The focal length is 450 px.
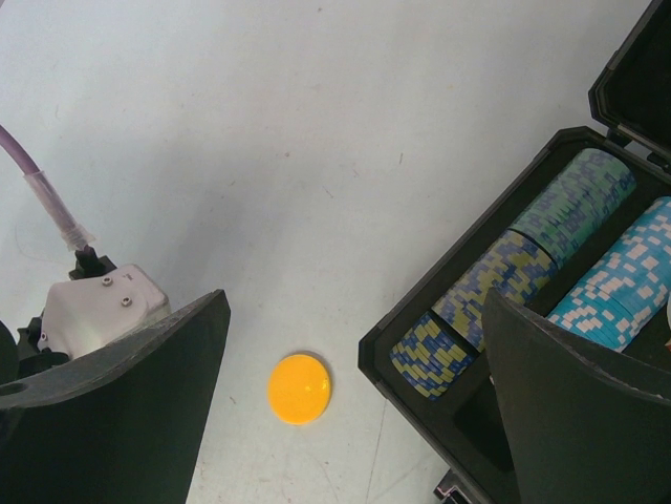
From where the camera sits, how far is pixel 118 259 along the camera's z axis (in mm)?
436

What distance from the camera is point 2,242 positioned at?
1.633 feet

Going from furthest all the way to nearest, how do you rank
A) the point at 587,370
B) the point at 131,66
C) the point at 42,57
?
1. the point at 42,57
2. the point at 131,66
3. the point at 587,370

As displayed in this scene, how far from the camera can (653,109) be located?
25.0 cm

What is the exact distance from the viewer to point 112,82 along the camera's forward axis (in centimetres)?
51.8

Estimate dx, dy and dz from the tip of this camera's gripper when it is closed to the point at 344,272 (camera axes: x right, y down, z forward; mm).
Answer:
(1, -1, 206)

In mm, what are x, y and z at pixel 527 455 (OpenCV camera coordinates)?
(47, 50, 108)

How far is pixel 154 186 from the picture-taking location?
1.472ft

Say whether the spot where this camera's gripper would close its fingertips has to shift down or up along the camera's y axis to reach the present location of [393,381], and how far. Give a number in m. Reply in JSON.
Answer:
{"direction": "down", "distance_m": 0.060}

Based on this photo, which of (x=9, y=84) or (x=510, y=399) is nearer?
(x=510, y=399)

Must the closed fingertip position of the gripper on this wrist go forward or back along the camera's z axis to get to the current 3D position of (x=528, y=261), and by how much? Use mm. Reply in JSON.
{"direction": "forward", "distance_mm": 99}

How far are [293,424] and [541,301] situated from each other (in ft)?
0.64

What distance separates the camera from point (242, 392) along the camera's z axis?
0.35 metres

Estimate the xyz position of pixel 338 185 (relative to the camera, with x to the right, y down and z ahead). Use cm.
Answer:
(0.3, -5.6, 38.1)

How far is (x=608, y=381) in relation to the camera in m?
0.08

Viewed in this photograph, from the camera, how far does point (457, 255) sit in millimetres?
280

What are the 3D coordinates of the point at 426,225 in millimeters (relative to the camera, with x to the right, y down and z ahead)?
(70, -20, 344)

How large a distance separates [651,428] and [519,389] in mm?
51

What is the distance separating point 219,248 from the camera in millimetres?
401

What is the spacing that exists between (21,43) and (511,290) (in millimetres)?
682

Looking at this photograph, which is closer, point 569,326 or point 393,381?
point 569,326

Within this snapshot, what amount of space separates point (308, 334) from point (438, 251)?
0.12 meters

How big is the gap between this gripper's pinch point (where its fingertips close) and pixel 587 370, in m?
0.08

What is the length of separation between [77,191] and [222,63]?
20.2 cm

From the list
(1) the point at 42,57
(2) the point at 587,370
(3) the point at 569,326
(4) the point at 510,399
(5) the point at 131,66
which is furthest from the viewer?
(1) the point at 42,57

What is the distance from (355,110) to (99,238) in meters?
0.28

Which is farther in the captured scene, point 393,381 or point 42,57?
point 42,57
